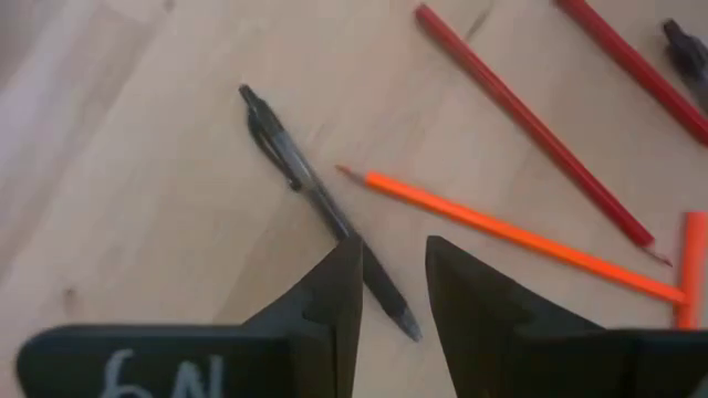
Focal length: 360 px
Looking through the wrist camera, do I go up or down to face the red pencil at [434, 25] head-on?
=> Looks like up.
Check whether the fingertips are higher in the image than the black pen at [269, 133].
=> No.
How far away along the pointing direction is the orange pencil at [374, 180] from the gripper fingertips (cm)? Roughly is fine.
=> About 7cm, forward only.
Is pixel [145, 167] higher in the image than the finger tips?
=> Yes.
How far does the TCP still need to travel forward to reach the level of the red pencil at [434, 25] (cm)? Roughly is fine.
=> 10cm along the approach axis.
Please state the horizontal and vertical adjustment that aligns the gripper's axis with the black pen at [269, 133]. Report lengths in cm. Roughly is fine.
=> Needs 5cm to the left and 2cm up to point at the black pen at [269, 133].
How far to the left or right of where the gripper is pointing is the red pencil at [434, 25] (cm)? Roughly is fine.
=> For the red pencil at [434, 25]: 3cm to the right.
